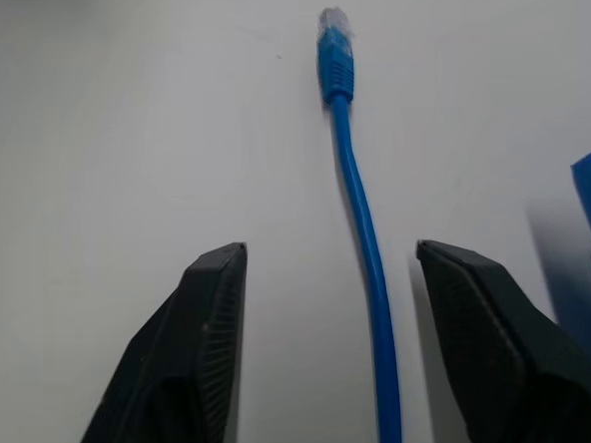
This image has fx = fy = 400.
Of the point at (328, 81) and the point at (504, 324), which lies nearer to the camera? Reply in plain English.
That would be the point at (504, 324).
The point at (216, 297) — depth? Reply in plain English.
It's about 73 mm away.
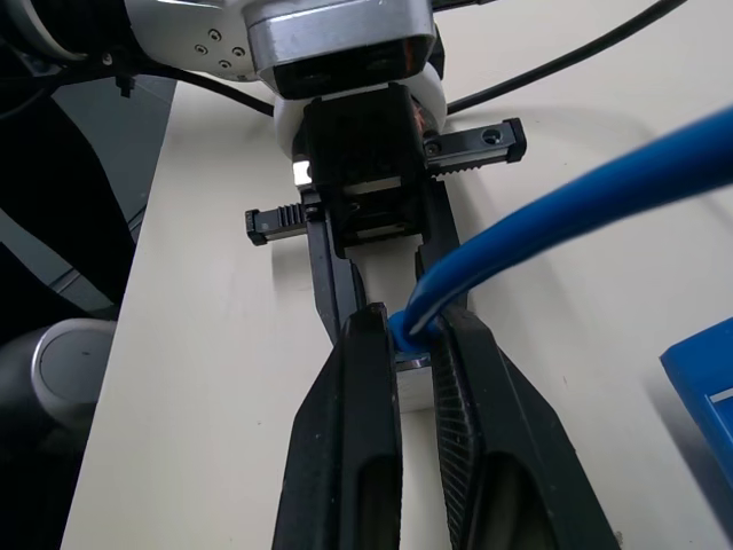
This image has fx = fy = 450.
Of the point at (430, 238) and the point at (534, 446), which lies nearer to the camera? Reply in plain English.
That would be the point at (534, 446).
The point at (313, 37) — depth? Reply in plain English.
It's about 99 mm away.
